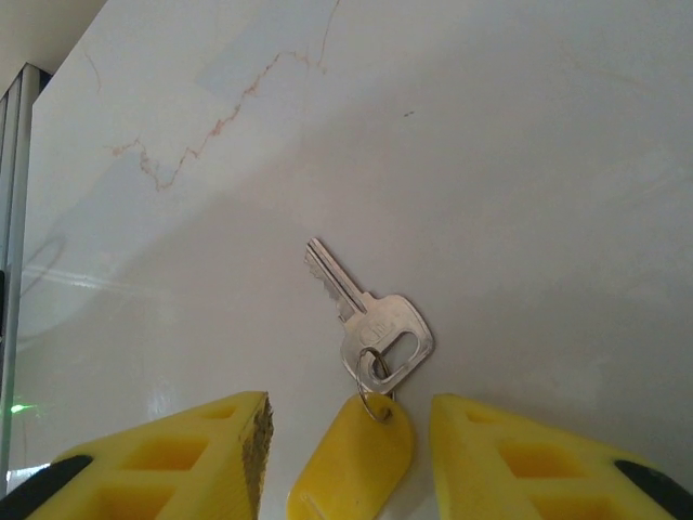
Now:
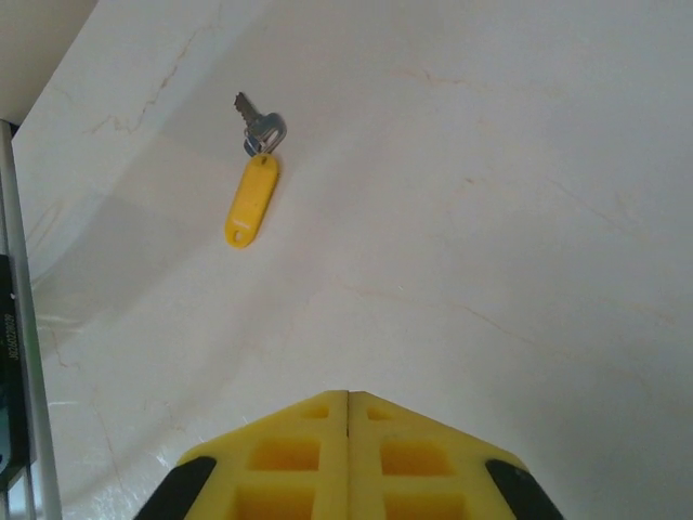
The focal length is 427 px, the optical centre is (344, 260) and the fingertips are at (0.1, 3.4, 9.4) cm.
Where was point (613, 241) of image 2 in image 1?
out of view
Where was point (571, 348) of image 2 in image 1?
out of view
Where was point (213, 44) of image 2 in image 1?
[305, 96]
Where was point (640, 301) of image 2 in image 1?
out of view
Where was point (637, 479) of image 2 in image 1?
out of view
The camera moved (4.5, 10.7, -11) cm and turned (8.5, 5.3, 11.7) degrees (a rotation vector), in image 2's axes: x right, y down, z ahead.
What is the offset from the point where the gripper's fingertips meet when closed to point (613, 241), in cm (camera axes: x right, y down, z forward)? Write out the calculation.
In image 1: out of view, so can't triangulate
Estimated depth ≈ 12.4 cm
Right of the camera = (x − centre x) × depth ÷ focal length = (613 − 344) × 12.4 ÷ 427 = 7.8 cm
Down from the camera = (y − centre y) × depth ÷ focal length = (241 − 260) × 12.4 ÷ 427 = -0.6 cm
Offset = (right, down, depth) − fingertips = (7.8, -0.6, 12.4) − (0.1, 3.4, 9.4) = (7.7, -4.0, 3.0) cm
Would closing now pinch that exact spot? no
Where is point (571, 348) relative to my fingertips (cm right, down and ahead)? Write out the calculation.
In image 1: out of view, so can't triangulate
Estimated depth ≈ 12.4 cm
Right of the camera = (x − centre x) × depth ÷ focal length = (571 − 344) × 12.4 ÷ 427 = 6.6 cm
Down from the camera = (y − centre y) × depth ÷ focal length = (348 − 260) × 12.4 ÷ 427 = 2.6 cm
Offset = (right, down, depth) − fingertips = (6.6, 2.6, 12.4) − (0.1, 3.4, 9.4) = (6.5, -0.8, 3.0) cm
Would closing now pinch that exact spot? no
